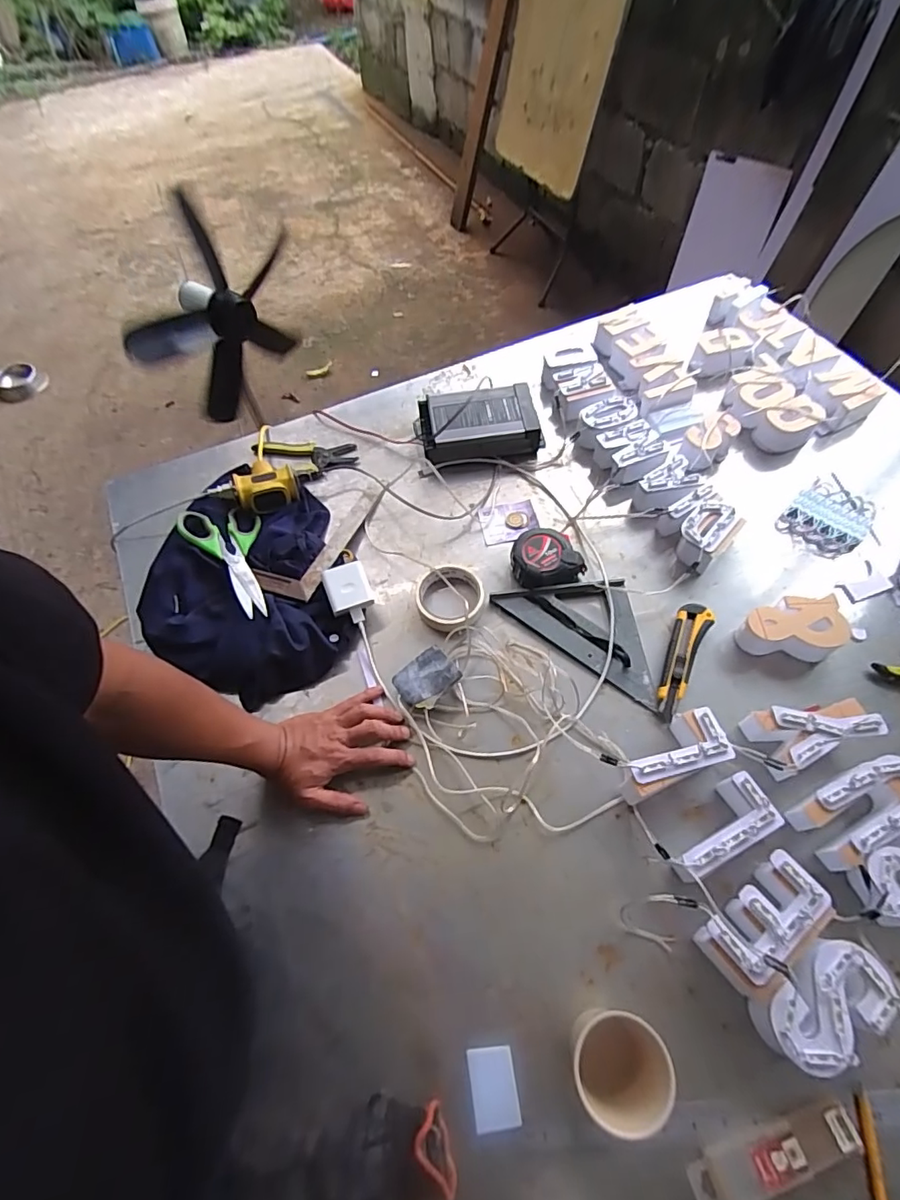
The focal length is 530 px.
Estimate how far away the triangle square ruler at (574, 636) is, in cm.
67.2
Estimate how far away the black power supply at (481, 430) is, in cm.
83.4
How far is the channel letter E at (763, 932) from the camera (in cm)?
49.8
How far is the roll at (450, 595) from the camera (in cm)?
69.5
